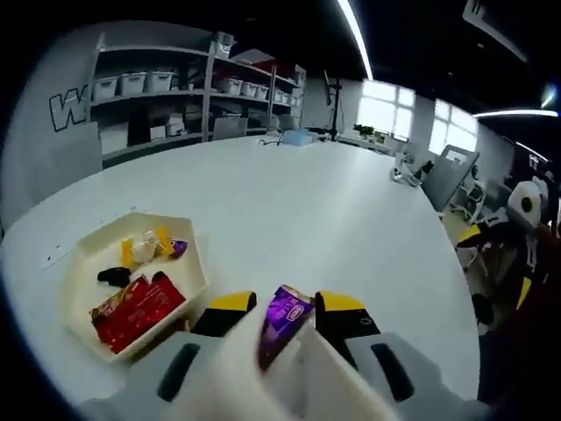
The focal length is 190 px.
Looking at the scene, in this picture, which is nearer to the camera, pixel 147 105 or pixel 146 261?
pixel 146 261

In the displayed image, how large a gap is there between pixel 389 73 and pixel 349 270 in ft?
17.779

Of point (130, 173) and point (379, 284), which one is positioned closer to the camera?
point (379, 284)

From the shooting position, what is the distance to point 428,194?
76.2 cm

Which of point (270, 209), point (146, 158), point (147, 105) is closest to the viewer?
point (270, 209)

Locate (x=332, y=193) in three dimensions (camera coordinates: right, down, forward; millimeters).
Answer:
(113, -42, 423)

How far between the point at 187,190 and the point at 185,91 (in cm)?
196.6

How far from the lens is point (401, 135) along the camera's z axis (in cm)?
407.0

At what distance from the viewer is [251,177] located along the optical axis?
47.0cm

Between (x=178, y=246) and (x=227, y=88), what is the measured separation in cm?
272.6

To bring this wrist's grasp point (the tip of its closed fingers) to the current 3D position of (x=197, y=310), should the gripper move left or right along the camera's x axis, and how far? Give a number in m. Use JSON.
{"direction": "left", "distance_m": 0.077}

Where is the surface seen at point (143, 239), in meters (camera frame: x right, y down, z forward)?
(-0.166, 0.032, 0.170)

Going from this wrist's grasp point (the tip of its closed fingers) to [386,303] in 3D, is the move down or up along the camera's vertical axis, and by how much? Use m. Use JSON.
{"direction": "down", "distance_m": 0.049}

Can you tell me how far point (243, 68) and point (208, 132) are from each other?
49.44 inches

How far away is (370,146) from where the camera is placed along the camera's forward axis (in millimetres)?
2635

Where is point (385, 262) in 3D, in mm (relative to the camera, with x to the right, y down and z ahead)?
(138, 70, 221)

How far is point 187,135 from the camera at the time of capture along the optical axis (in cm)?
184.1

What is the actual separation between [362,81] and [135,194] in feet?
18.762

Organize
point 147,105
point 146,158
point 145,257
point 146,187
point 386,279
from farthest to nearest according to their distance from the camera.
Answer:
point 147,105 → point 146,158 → point 146,187 → point 386,279 → point 145,257

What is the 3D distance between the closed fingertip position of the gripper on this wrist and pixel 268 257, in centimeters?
9.6

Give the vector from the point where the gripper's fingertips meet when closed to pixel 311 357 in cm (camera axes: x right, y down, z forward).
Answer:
(1.5, 1.5, -6.1)

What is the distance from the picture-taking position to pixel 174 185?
1.287 ft

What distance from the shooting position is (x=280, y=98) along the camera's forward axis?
10.410 feet

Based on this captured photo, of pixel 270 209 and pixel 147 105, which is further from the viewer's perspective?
pixel 147 105

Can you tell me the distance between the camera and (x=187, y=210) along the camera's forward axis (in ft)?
0.972

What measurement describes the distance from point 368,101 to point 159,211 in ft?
18.250

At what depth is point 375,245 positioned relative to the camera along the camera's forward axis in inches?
10.03
